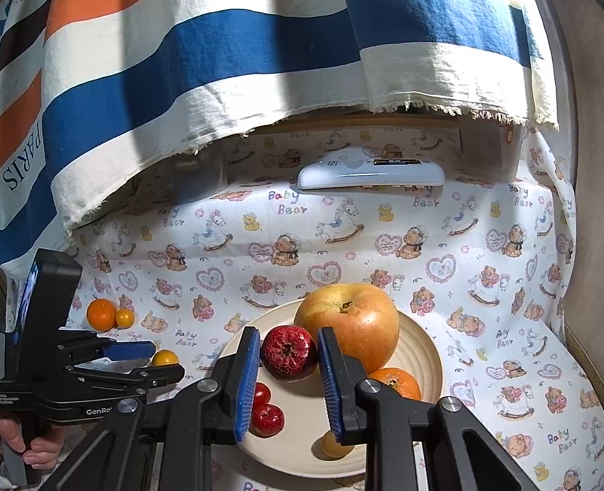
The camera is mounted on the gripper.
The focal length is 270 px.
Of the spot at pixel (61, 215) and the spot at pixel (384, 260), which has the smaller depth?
the spot at pixel (61, 215)
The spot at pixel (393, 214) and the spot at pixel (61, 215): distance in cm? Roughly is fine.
31 cm
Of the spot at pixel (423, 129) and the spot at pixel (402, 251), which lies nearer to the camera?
the spot at pixel (402, 251)
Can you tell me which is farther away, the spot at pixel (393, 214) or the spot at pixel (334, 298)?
the spot at pixel (393, 214)
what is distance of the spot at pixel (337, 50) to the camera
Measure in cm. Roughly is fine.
23 cm
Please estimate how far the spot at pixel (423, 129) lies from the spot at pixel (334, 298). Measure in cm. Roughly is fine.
29 cm
